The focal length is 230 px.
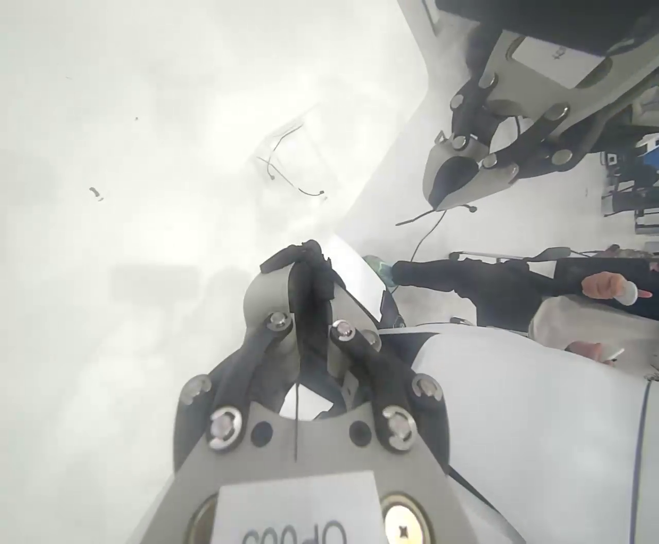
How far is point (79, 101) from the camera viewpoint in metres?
0.19

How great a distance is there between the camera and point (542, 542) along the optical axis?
189 millimetres

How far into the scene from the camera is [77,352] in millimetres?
198

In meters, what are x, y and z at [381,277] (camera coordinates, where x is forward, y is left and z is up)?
(1.227, -0.347, -0.040)

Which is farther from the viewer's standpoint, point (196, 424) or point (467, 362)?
point (467, 362)

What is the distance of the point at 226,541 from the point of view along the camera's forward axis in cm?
4.3

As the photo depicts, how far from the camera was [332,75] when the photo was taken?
12.54 inches

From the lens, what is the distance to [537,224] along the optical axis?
8.034 feet

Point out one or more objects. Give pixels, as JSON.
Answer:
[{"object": "black strand", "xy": [297, 423]}]

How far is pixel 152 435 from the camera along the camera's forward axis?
228 millimetres

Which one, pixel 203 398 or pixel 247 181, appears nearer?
pixel 203 398

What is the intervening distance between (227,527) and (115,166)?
270 mm

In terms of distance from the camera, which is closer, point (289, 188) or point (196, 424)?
point (196, 424)

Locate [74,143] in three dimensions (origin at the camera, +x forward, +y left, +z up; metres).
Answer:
(0.191, 0.202, 0.106)

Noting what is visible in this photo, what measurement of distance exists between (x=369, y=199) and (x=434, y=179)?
1.13 metres

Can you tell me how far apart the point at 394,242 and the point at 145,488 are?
1359 millimetres

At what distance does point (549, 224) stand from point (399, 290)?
2490 mm

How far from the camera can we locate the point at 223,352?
10.24 inches
